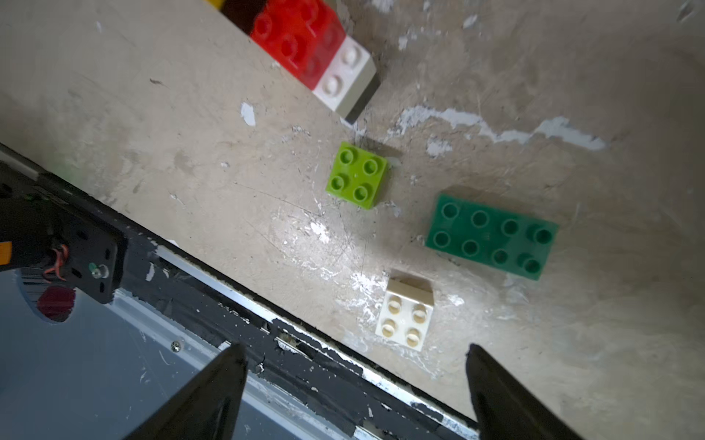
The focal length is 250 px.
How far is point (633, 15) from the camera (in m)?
0.128
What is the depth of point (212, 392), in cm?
7.6
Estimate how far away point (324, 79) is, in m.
0.133
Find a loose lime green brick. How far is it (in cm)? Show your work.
Position in the image: (358, 175)
Opposite edges: (332, 166), (379, 185)
Size in the image = sqrt((379 - 332)**2 + (185 - 166)**2) = 51 px
Physical size ~ 3.2 cm
Distance from the camera = focal length * physical size / size in the image = 250 * 3.2 / 51 = 15.7 cm
